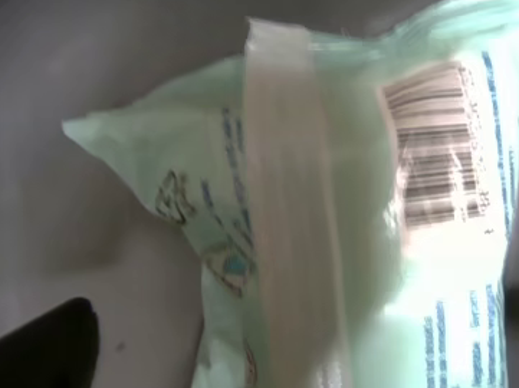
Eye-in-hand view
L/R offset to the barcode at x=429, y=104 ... right: 1.7 cm
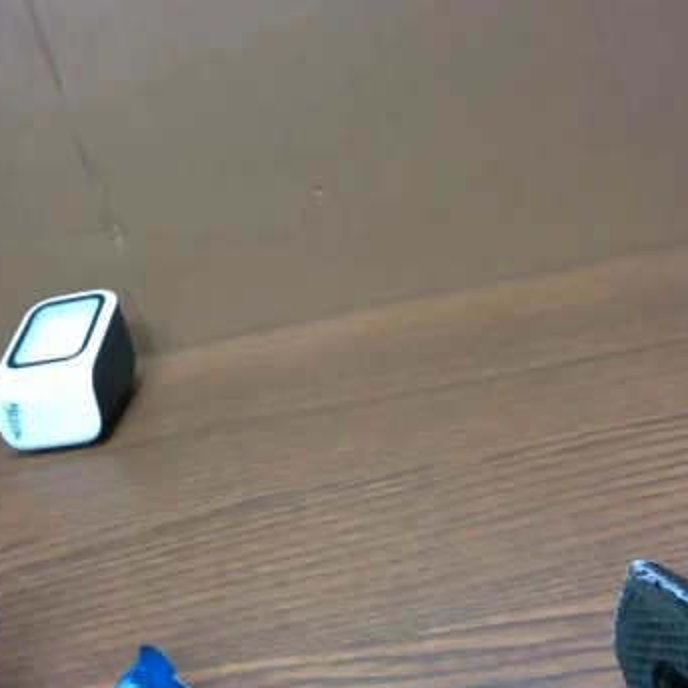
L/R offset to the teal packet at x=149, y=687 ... left: 6.2 cm
